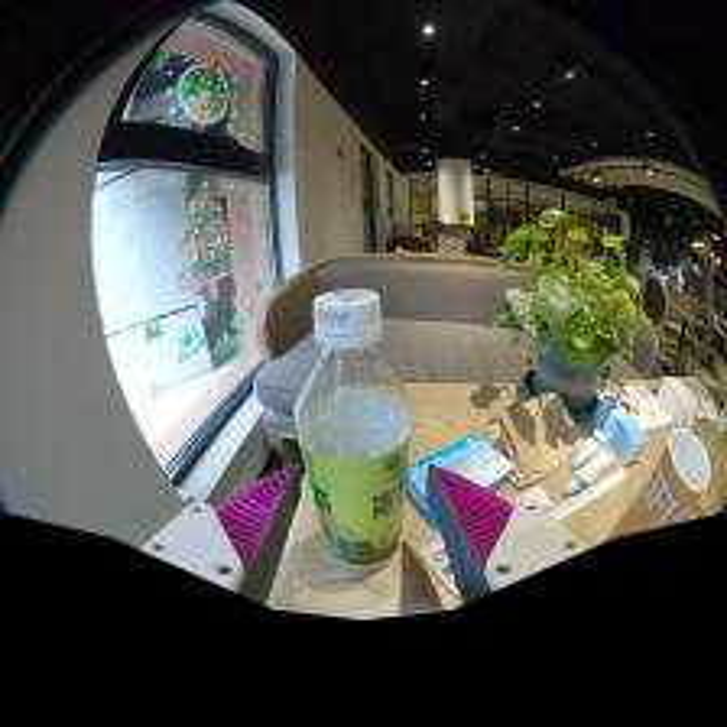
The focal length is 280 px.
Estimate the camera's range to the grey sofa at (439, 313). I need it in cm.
131.7 centimeters from the camera.
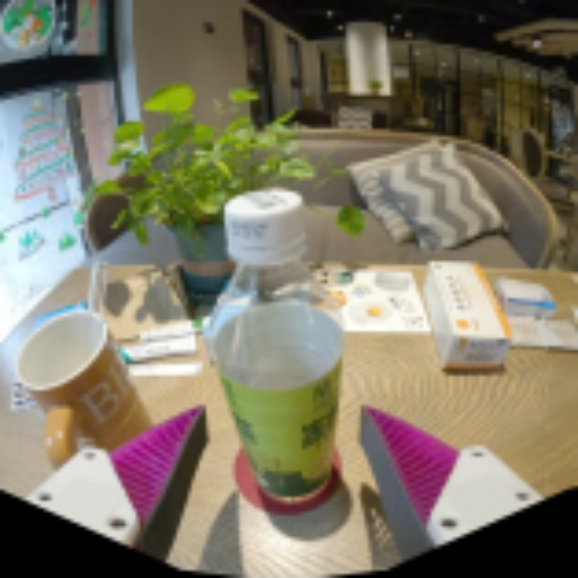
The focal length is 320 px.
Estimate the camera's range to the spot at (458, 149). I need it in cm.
117.8 centimeters from the camera.
